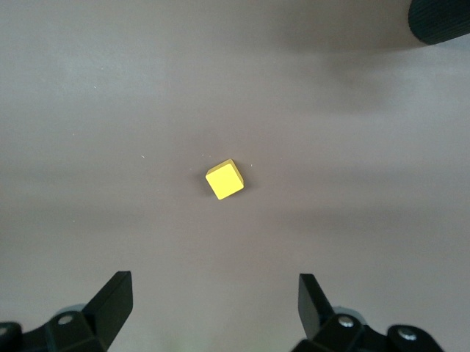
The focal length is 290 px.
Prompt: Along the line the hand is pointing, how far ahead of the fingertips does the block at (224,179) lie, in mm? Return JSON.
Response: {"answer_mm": 321}

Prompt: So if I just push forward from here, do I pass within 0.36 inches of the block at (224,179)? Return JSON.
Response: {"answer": false}

